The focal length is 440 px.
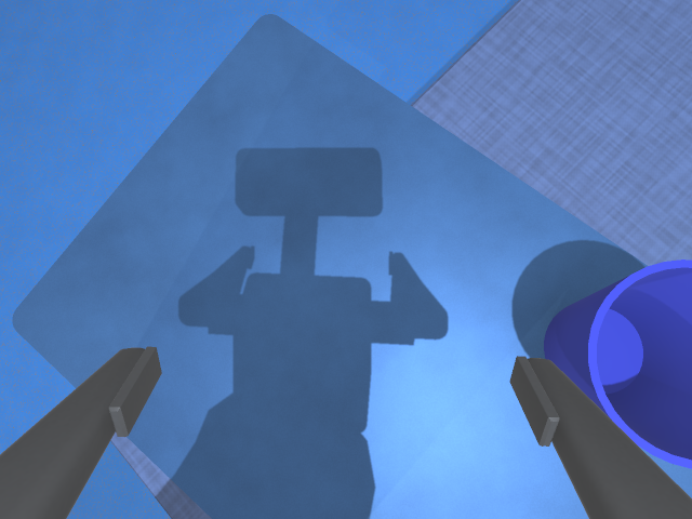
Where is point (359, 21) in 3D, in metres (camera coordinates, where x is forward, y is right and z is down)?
(0.980, 0.030, -0.535)

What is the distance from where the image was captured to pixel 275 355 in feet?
0.824

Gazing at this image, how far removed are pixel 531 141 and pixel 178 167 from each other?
0.705ft

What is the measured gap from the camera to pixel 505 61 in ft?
0.872

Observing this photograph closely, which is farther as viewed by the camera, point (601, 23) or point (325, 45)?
point (325, 45)

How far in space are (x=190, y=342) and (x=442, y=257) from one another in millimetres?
155

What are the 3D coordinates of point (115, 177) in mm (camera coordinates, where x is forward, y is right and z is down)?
(981, -519, -183)

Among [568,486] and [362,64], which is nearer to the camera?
[568,486]

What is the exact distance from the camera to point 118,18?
104.1cm

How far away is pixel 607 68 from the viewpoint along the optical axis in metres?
0.259

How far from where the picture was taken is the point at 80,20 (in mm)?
1051

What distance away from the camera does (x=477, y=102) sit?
0.264m

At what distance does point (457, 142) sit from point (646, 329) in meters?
0.141

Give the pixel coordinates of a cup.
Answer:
[635,356]

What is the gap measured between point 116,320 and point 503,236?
0.234 metres

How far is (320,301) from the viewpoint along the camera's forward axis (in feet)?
0.831

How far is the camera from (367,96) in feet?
0.883

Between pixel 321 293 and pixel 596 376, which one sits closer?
pixel 596 376
